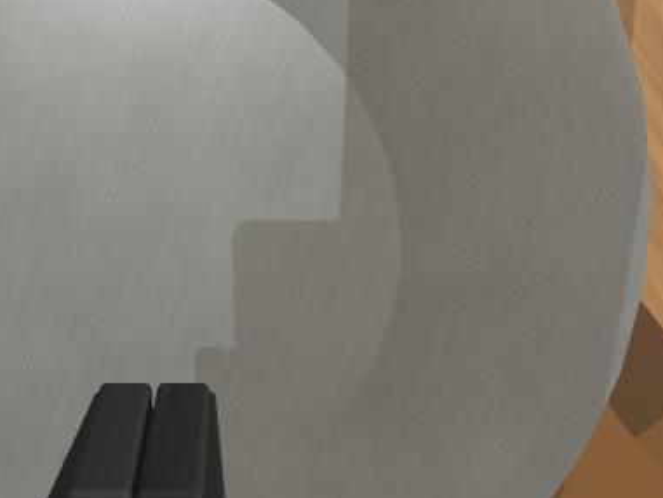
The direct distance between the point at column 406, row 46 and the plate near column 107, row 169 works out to 7 cm.
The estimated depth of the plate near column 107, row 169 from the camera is 19 cm.
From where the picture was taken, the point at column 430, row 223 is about 20 cm away.
